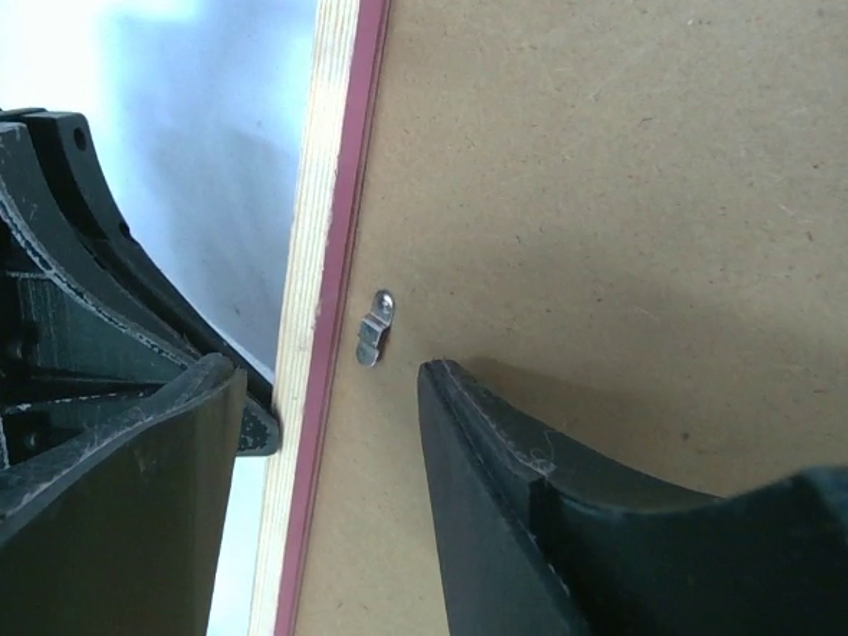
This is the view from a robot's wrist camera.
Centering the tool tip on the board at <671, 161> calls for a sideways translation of 6 centimeters right.
